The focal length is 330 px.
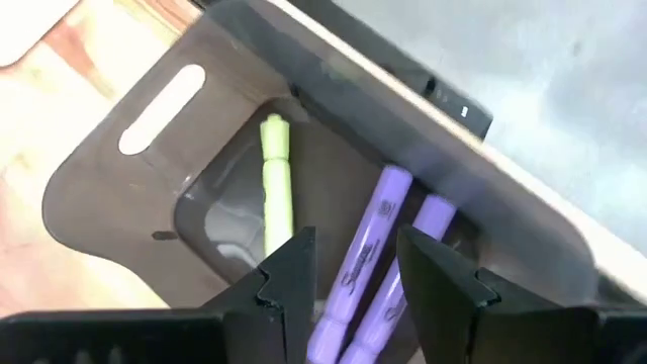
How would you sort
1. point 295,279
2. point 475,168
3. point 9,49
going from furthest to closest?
point 9,49
point 475,168
point 295,279

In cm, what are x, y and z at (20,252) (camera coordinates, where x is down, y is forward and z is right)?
(4.7, 21.9, -20.8)

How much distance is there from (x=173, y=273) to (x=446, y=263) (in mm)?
189

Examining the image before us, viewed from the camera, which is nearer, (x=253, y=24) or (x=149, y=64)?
(x=253, y=24)

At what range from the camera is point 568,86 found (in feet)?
0.713

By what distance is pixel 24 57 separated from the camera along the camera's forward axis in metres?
0.247

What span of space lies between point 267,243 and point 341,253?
0.046m

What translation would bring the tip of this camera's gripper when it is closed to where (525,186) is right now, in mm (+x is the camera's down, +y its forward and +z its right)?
(-17, 11, 62)

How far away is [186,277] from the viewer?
0.209 meters

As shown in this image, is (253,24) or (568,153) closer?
(253,24)

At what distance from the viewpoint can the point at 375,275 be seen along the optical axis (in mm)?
184

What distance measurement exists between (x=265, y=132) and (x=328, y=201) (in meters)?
0.058

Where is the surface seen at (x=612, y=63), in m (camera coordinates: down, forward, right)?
(-0.080, 0.218, 0.189)

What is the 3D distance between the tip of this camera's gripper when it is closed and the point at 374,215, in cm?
7.9

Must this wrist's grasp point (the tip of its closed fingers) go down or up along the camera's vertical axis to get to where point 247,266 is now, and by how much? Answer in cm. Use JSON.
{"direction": "down", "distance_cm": 3.4}

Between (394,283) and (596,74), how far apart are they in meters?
0.196

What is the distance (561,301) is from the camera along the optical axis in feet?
0.413

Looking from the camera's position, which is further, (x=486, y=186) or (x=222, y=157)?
(x=222, y=157)

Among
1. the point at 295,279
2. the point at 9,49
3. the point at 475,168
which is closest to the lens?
the point at 295,279

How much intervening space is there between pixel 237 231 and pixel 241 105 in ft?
0.283

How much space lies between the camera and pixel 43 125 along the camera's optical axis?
235 mm

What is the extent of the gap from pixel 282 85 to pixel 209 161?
72 mm

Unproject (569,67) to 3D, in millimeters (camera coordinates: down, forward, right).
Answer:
(-78, 219, 162)

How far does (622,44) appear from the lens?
220mm

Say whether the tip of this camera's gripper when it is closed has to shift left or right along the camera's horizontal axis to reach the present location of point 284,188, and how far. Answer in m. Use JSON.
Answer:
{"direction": "left", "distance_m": 0.037}

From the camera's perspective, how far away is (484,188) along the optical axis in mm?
152

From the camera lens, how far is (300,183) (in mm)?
214
